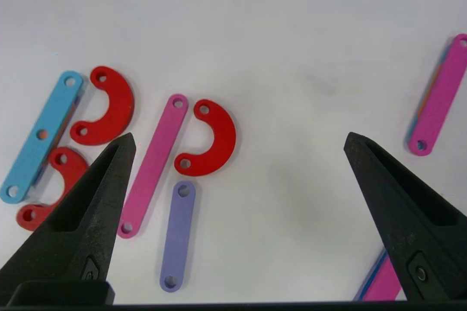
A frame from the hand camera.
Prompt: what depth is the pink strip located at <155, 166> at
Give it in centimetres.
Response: about 23.4 centimetres

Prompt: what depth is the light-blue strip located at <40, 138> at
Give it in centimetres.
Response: about 23.2 centimetres

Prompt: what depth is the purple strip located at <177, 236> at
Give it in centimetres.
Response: about 22.4 centimetres

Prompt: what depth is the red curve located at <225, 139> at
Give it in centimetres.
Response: about 24.2 centimetres

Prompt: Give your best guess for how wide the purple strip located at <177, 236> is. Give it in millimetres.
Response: about 19 millimetres

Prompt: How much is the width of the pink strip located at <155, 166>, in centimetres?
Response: about 1.9 centimetres

